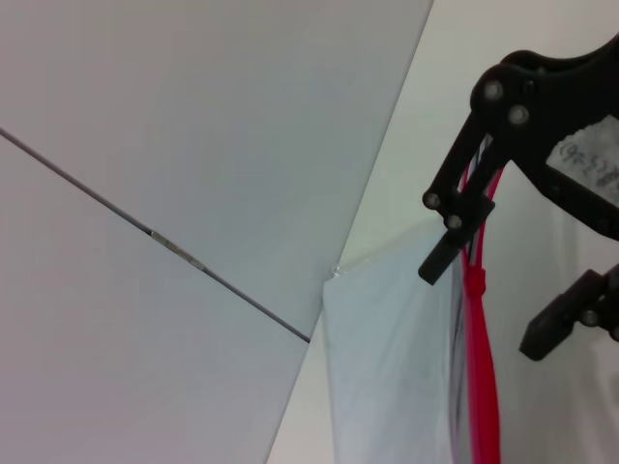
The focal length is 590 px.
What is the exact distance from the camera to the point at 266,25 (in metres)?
0.433

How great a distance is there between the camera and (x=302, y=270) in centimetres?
45.8

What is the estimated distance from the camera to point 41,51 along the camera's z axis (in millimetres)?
315

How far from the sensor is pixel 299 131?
456 mm

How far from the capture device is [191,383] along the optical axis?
1.253 ft

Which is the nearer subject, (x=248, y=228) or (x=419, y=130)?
(x=248, y=228)

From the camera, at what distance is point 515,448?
31.3 cm

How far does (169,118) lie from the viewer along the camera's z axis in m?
0.371

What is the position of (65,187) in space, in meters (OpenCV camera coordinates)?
(-0.130, -0.026, 0.325)

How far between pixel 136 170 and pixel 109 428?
151 millimetres

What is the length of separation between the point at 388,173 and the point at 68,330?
0.294 metres

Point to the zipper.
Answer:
[479,388]

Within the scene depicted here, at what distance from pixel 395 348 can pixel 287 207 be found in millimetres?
131

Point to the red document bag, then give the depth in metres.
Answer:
(387, 378), 0.394 metres

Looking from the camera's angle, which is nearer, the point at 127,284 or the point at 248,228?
the point at 127,284

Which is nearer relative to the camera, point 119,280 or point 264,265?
point 119,280

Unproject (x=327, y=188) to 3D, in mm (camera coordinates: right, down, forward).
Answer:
(20, -37, 480)

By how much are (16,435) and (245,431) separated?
156mm

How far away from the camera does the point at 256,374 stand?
16.63 inches
